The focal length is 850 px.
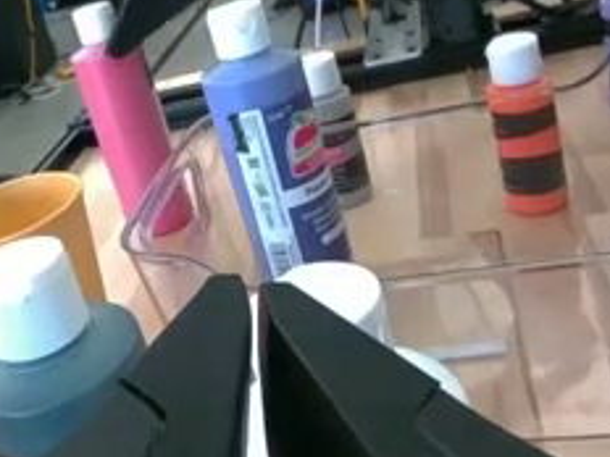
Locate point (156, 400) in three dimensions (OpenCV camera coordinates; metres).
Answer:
(-0.013, 0.015, 0.073)

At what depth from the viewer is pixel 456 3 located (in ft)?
2.417

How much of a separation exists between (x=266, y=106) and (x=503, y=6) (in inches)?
21.53

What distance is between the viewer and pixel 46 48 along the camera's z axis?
3686 mm

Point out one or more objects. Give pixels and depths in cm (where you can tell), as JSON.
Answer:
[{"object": "grey-blue bottle", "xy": [51, 371], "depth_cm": 21.9}, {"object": "orange cup", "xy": [69, 221]}, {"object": "blue bottle", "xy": [258, 153]}]

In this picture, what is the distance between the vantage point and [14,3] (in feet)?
11.680

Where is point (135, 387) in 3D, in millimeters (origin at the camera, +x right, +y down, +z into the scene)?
(-15, 14, 75)

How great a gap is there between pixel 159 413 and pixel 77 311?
0.165m

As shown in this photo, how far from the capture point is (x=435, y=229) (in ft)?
1.589

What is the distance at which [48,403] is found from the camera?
0.213m

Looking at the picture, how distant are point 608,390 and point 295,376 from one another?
235 mm

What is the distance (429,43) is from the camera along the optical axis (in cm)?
75.7

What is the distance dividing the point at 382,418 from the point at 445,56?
0.703 metres

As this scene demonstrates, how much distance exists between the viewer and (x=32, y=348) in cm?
21.8

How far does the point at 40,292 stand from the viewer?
21.7 cm
